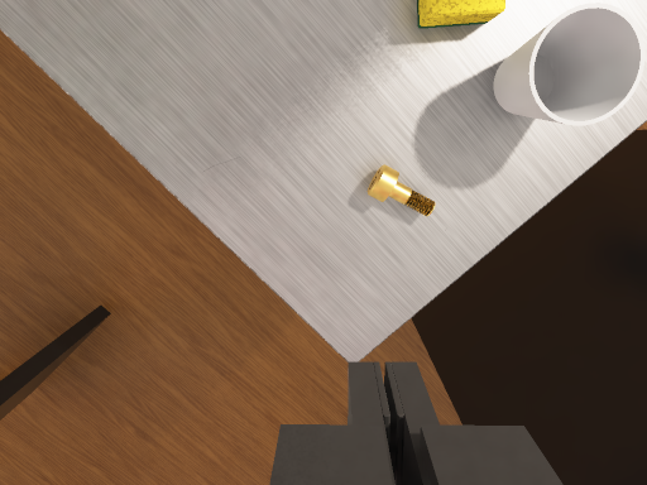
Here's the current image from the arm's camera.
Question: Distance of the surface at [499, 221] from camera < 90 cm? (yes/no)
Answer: Yes

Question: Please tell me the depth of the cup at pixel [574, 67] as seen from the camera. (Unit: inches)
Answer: About 13.1 in

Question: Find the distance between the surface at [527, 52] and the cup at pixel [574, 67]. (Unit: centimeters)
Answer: About 7.7 cm

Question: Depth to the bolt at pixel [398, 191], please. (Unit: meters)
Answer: About 0.365 m

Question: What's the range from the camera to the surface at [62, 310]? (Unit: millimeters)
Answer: About 1418 mm

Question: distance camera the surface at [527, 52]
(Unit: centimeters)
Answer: About 28.7 cm

